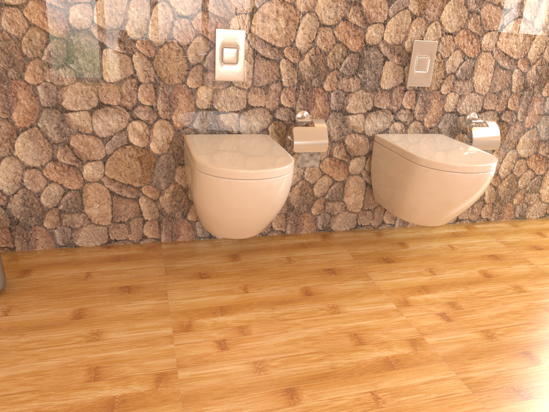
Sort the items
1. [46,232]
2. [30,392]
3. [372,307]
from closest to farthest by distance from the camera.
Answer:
[30,392] < [372,307] < [46,232]

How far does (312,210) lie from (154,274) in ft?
2.65

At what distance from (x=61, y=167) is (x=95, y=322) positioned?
674 millimetres

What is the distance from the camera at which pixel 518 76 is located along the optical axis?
232cm

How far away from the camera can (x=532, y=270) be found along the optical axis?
215 centimetres

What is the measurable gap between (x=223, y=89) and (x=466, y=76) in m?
1.16

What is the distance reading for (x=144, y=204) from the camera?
2.06 m

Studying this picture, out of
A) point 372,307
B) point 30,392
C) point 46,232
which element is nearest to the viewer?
point 30,392

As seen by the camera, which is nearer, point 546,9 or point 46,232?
point 46,232

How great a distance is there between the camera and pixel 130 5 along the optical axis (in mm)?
1756

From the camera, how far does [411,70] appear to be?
2147 mm

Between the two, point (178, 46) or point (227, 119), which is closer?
point (178, 46)

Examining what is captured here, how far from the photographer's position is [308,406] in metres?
1.31

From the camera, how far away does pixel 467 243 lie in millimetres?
2381

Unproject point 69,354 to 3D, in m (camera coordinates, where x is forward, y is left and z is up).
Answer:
(1.45, 0.62, -0.45)

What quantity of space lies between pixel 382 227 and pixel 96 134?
1.43 m

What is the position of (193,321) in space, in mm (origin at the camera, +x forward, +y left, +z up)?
(1639, 280, -398)

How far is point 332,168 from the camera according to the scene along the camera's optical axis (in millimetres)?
2238

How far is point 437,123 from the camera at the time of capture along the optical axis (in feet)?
7.55

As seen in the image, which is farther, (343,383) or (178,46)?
(178,46)

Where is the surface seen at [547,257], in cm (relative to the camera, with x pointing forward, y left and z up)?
(229, -131, -25)

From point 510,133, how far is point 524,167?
0.23 meters

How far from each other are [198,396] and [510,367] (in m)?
0.99
